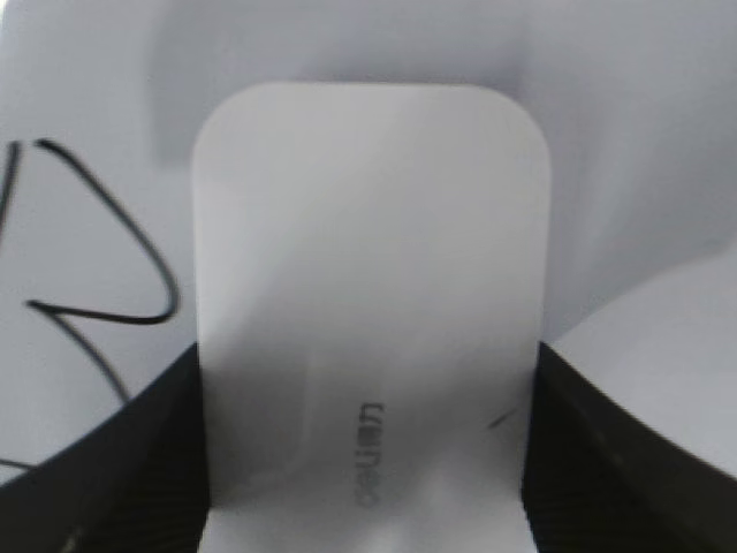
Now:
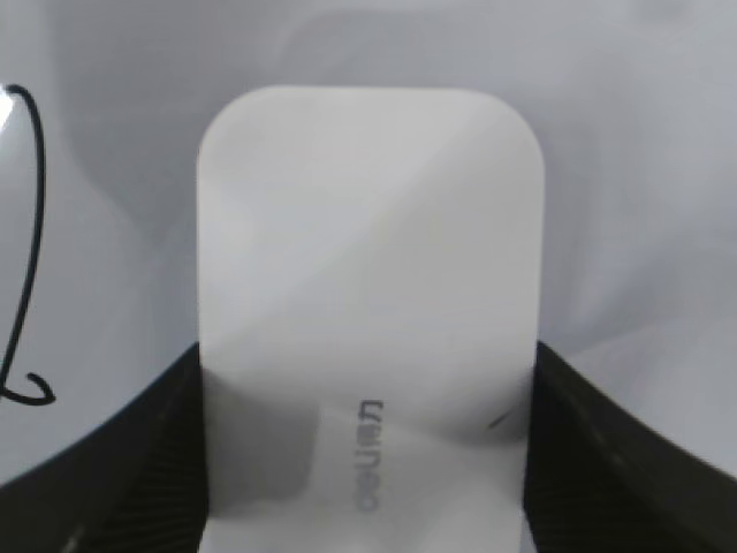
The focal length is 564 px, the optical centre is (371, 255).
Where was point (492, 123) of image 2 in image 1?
moved
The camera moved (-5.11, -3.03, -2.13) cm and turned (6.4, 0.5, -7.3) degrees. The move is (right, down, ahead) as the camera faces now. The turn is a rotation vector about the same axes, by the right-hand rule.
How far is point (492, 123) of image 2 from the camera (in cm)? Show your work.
Match in image 1: it moved, so can't triangulate
Estimated depth ≈ 9.6 cm
